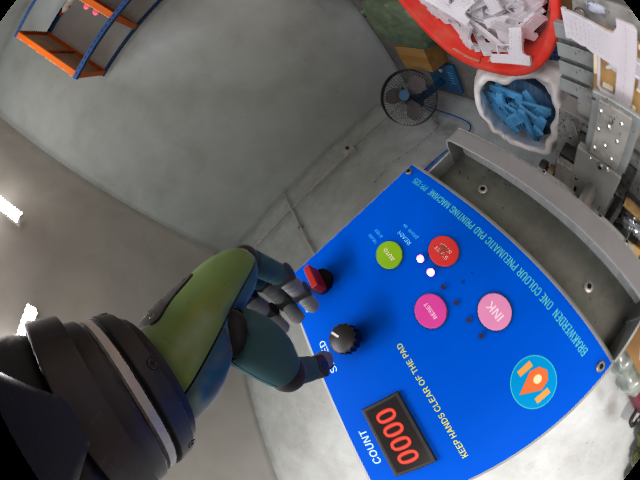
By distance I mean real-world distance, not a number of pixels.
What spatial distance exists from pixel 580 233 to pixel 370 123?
2095 millimetres

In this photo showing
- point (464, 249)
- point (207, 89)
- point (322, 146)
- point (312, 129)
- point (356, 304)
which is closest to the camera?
point (464, 249)

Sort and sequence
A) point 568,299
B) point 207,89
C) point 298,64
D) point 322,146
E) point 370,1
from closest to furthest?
1. point 568,299
2. point 370,1
3. point 207,89
4. point 298,64
5. point 322,146

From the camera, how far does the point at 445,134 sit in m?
1.344

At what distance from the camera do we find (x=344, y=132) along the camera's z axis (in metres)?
2.069

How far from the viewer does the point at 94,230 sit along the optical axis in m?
1.194

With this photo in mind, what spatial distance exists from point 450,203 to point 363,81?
6.938 ft

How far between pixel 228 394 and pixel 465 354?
1669 millimetres

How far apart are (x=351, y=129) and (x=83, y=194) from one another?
8.381ft

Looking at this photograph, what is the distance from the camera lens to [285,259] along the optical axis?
71.79 inches

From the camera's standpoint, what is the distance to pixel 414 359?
7.27 inches

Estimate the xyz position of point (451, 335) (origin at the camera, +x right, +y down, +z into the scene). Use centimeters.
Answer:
(11.7, 8.5, 17.4)

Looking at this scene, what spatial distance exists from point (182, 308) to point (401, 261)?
216 mm

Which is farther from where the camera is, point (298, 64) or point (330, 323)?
point (298, 64)

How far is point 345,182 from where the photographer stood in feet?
5.823

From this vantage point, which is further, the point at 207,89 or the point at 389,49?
the point at 389,49

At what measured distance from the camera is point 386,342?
0.688 ft

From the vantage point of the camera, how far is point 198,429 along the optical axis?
0.916 metres

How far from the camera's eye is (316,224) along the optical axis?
1772mm

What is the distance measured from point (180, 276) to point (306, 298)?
6.449 feet

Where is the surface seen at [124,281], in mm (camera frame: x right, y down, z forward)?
(-1378, 292, 1222)

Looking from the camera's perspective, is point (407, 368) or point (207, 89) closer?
point (407, 368)

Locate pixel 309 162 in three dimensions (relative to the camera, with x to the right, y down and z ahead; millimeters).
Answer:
(-101, -743, 2154)
